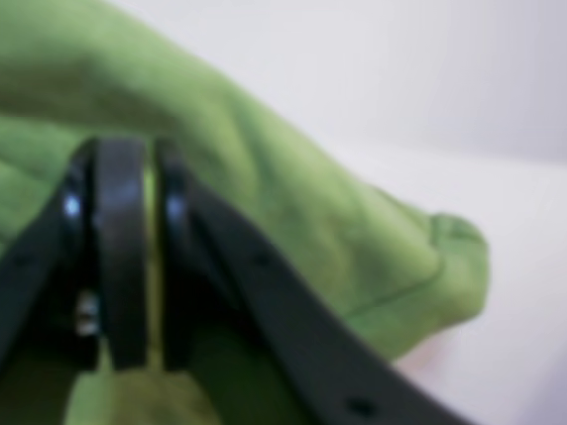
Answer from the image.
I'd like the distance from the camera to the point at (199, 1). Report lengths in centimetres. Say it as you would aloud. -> fourteen centimetres
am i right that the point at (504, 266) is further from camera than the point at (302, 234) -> yes
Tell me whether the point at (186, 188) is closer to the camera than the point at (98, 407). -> yes
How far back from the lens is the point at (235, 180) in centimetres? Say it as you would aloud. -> twelve centimetres
